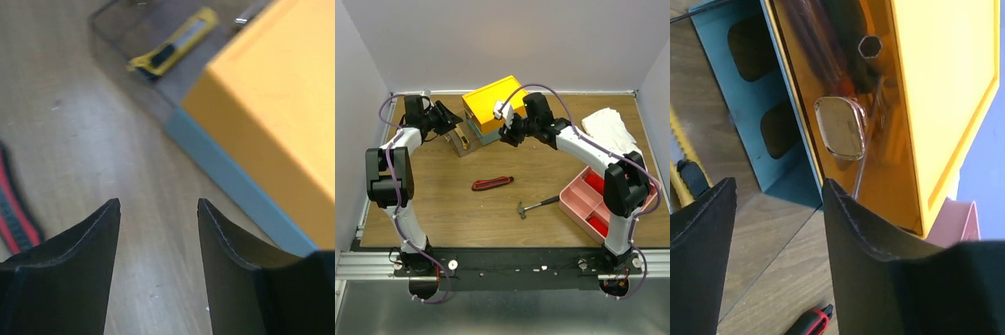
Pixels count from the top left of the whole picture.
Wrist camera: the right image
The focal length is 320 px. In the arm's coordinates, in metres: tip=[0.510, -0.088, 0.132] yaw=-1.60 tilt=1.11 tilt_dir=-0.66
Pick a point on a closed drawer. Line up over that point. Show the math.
Closed drawer: at (842, 100)
Going straight down, the gripper lands at: (679, 167)
Error right in the picture ≈ 0.031 m
Error up in the picture ≈ 0.040 m
Picture right, in the arm's axes = (cos(yaw), sin(yaw)) = (cos(-1.60), sin(-1.60)) = (-0.029, -1.000)
Picture up, in the arm's axes = (-sin(yaw), cos(yaw)) = (1.000, -0.029)
Move = error right × picture right + error up × picture up = 0.031 × (-0.029, -1.000) + 0.040 × (1.000, -0.029) = (0.039, -0.032) m
Target = tip + move = (0.510, -0.088) + (0.039, -0.032) = (0.549, -0.120) m
Length of the move = √(0.039² + (-0.032)²) = 0.050 m
Lined up already (within 0.02 m)? 0.050 ≥ 0.02, so no
